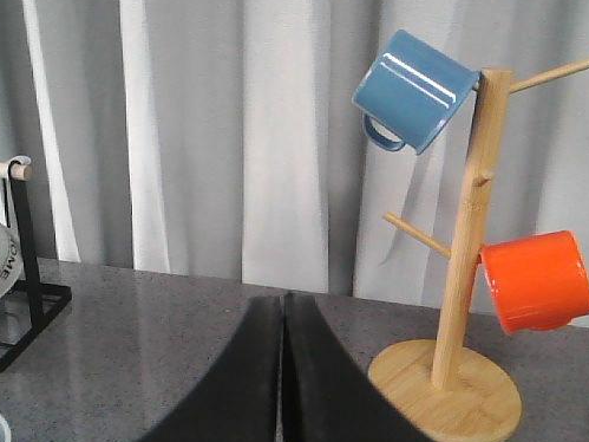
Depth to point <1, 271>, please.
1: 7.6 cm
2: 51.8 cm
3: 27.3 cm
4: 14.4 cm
2: 51.8 cm
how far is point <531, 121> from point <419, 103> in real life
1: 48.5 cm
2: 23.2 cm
2: 23.2 cm
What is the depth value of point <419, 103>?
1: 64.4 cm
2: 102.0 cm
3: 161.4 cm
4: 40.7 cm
4: 40.7 cm
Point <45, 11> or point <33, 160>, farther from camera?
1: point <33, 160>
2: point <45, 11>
1: point <33, 160>
